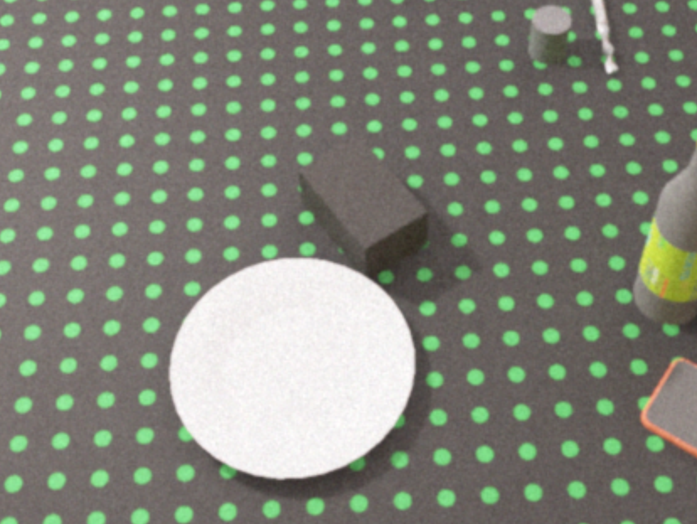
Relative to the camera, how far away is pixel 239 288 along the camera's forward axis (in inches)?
42.38

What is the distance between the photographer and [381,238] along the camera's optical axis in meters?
1.052

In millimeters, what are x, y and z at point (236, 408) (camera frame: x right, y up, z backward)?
(-93, -122, -1026)

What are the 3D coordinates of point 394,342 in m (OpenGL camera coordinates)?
(0.040, -0.069, -1.042)

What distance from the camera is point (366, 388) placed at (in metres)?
1.028

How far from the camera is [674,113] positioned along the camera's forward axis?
1182 millimetres

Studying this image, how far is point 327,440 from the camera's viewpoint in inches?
39.39

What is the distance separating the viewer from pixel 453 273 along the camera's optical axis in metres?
1.093

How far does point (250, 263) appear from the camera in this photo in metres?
1.107

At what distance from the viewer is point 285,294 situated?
42.43 inches

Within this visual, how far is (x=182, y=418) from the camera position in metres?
1.009

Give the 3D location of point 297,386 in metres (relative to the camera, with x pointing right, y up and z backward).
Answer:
(-0.043, -0.105, -1.035)
